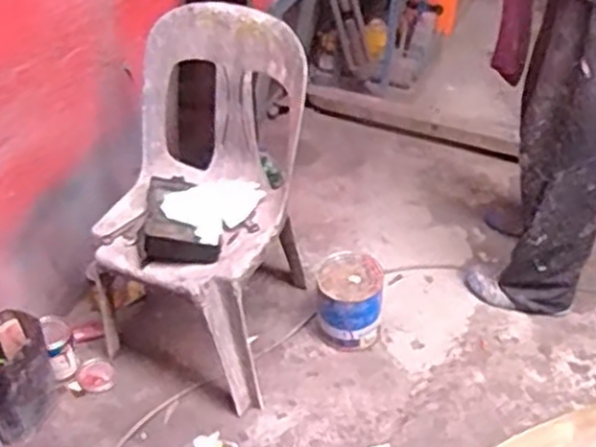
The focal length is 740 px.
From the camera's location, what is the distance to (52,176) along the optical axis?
1.78 m

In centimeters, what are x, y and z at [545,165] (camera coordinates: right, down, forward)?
(55.7, -12.8, 165.3)

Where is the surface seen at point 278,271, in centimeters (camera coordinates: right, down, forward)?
(-5.3, 13.9, 206.6)

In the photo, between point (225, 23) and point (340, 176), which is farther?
point (340, 176)

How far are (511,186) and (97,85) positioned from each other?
50.71 inches

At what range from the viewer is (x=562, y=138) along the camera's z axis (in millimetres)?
1592

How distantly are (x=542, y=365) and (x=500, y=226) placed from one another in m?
0.54

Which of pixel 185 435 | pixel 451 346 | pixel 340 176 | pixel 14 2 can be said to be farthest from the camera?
pixel 340 176

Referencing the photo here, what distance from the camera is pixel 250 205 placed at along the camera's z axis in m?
1.71

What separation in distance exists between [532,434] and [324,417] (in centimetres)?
115.3

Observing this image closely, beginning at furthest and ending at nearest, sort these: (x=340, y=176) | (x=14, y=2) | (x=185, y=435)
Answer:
(x=340, y=176), (x=185, y=435), (x=14, y=2)

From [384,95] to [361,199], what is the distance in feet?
1.81

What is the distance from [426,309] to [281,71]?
787 millimetres

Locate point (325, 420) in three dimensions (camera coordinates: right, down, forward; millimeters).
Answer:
(67, 473, 1731)

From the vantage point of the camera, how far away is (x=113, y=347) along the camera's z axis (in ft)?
6.25

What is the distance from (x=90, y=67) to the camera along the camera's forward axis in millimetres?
1808

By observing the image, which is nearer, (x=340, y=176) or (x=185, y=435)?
(x=185, y=435)

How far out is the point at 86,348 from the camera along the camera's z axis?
192.3 centimetres

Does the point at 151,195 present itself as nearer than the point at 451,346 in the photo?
Yes

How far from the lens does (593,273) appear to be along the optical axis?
2.09 meters

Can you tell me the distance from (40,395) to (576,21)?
1.42 metres

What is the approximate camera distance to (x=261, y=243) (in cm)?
160.4

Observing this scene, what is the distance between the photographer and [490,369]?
1815 mm
